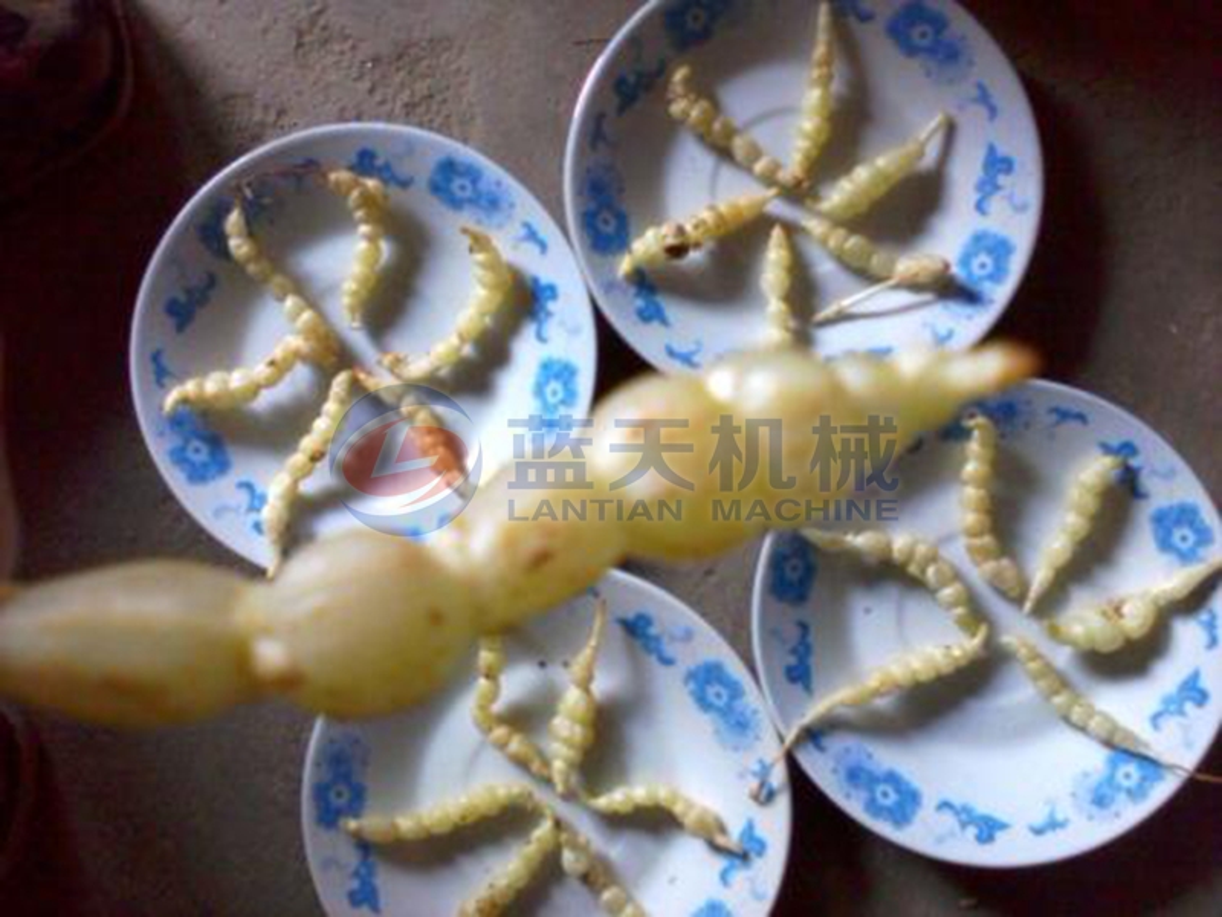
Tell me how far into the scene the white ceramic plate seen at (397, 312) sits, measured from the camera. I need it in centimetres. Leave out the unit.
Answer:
77.4
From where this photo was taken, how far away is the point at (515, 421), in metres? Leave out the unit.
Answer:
0.762
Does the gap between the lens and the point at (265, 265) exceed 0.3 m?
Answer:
yep
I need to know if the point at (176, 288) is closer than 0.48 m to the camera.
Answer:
nope
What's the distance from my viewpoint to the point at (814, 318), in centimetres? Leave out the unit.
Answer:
76.0
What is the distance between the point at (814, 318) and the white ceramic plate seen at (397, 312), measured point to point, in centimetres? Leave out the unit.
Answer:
16.2
